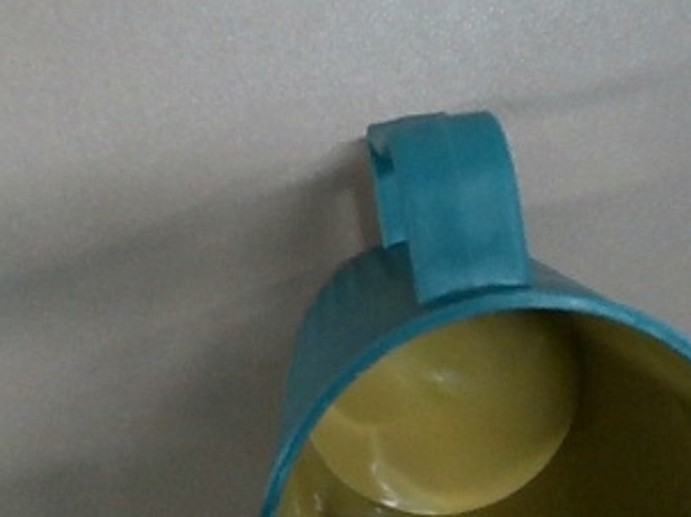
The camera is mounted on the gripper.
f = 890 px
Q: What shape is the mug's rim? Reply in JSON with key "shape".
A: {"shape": "round"}
Q: how far is it the cup @ <515, 499> to the point at <303, 129>
A: That's roughly 10.6 centimetres.
Q: I'd like to know the distance between the point at <5, 449> and the point at <390, 90>.
A: Straight line: 13.2 centimetres.
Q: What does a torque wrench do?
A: It tightens a bolt or nut to a set amount of turning force.
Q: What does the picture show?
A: A teal mug with a yellow inside and a wide handle sits on a plain grey surface, partly cut off by the edge of the photo.
Q: Depth estimate for the cup @ <515, 499>, please.
A: 22.1 centimetres, roughly.
Q: Determine whether the point at <536, 371> is located at a distance greater than 40 centimetres from the camera. Reply YES or NO.
A: NO
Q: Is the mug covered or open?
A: Open, with no lid
